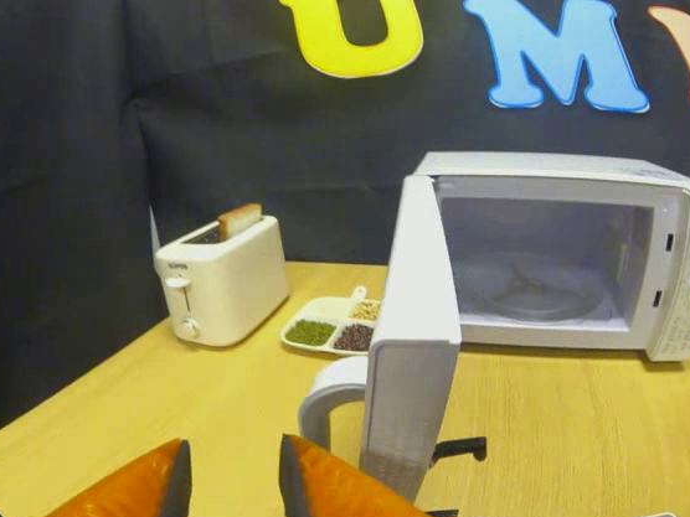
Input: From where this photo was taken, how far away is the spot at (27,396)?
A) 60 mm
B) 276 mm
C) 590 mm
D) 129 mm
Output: C)
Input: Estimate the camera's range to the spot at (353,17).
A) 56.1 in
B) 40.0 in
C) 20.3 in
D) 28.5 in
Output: D)
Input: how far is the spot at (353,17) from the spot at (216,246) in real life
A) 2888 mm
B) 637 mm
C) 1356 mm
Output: B)
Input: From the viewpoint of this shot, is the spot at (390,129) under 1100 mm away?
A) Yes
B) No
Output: A)
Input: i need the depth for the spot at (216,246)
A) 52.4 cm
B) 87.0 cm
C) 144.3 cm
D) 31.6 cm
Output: A)
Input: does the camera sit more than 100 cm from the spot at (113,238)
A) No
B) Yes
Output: A)
